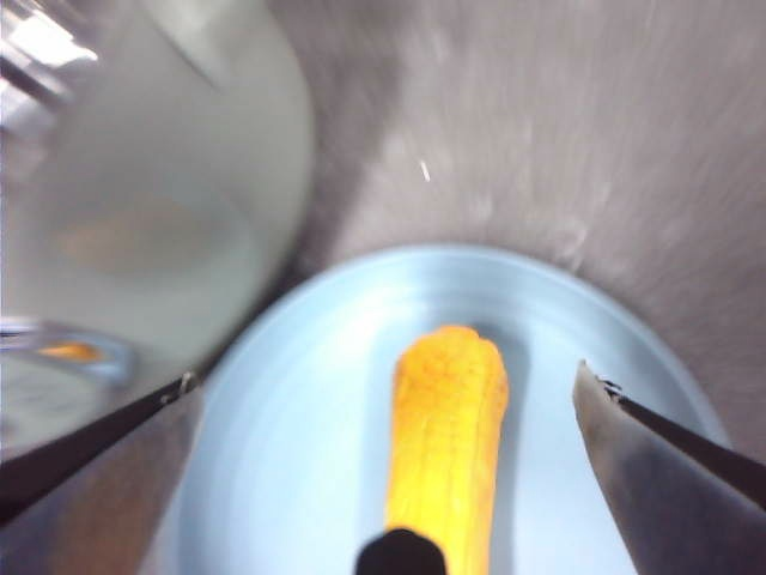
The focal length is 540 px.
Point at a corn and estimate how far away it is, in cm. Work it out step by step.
Position in the image: (450, 386)
Edges: (392, 445), (497, 453)
Span in pixels = √((497 - 392)² + (453 - 445)²) = 105 px
Real span ≈ 3.6 cm
Depth = focal length × real span / span in pixels = 540 × 3.6 / 105 = 18.5 cm
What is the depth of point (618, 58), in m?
0.260
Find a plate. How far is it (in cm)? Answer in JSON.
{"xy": [283, 491], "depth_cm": 22.4}
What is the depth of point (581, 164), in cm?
24.6
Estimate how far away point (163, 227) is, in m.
0.178
